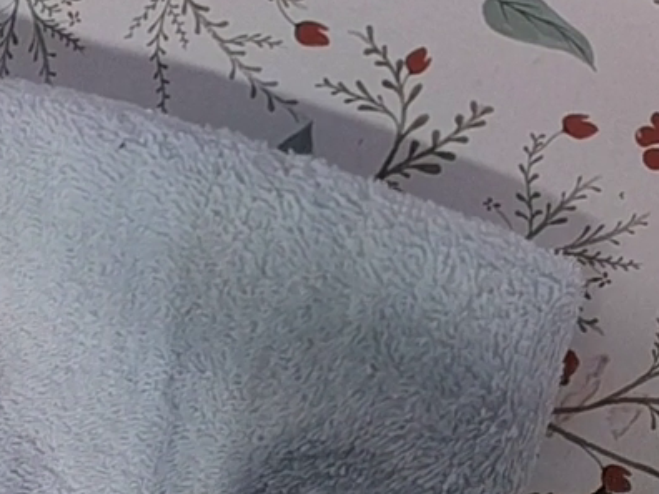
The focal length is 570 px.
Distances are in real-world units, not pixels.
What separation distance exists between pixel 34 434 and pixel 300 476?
61 millimetres

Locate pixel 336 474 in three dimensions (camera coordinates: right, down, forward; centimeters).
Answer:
(0.1, 4.3, 10.2)

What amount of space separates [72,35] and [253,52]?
0.058 m

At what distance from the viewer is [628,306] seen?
4.47 inches

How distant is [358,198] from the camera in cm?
10.3

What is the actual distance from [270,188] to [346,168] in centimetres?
2.9

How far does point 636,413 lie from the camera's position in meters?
0.108

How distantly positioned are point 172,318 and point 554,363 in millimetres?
76

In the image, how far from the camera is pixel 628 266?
4.53 inches

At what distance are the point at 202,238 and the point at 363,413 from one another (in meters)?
0.045

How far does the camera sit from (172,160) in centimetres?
10.5

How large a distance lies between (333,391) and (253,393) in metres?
0.016

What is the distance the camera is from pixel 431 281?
10.1 cm

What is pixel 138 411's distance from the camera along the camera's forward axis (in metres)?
0.109

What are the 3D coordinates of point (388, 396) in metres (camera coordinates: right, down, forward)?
(0.011, 0.028, 0.103)

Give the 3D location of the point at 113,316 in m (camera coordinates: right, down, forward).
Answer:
(-0.045, 0.015, 0.113)

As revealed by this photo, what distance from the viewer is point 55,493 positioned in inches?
4.27

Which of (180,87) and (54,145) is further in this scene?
(180,87)

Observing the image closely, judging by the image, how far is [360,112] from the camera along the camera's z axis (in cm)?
13.0
